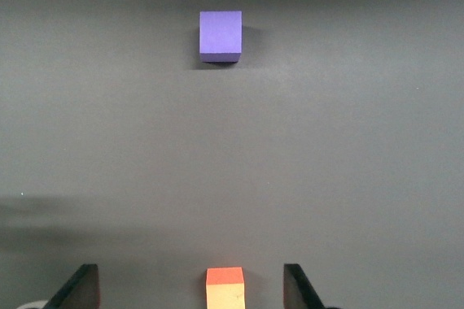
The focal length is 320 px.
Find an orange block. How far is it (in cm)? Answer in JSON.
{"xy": [226, 293], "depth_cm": 50.4}
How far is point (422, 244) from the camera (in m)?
0.540
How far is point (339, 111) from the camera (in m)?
0.524
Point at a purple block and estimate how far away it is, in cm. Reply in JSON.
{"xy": [221, 36], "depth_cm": 46.3}
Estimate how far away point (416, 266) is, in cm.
54.4
